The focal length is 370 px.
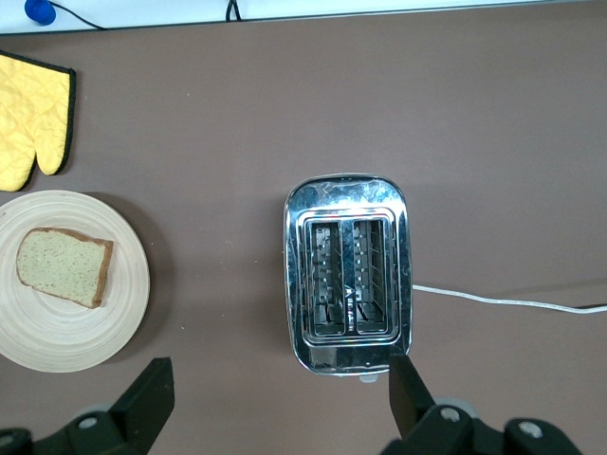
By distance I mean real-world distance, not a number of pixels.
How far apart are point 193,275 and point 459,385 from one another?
497 millimetres

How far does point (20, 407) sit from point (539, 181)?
98.5 cm

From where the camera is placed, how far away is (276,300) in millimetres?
628

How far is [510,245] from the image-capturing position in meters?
0.62

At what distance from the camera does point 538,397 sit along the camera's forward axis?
0.63 metres

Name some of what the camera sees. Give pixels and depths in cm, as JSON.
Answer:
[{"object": "plate", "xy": [58, 333], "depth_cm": 62.0}]

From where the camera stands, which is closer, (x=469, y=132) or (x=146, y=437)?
(x=146, y=437)

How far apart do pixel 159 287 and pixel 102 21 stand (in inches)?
18.37

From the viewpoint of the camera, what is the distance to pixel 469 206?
2.030 feet

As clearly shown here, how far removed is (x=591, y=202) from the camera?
61.5cm

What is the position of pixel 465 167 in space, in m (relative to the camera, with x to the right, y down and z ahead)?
(0.269, -0.104, 0.617)

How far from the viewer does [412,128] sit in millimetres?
616

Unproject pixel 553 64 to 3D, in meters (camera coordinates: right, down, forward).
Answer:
(0.415, -0.275, 0.609)

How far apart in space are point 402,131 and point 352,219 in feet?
0.84

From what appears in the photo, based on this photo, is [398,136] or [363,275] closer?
[363,275]

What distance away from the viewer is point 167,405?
14.5 cm

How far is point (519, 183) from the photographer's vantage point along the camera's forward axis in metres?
0.62

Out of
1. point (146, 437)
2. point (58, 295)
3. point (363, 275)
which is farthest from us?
point (58, 295)
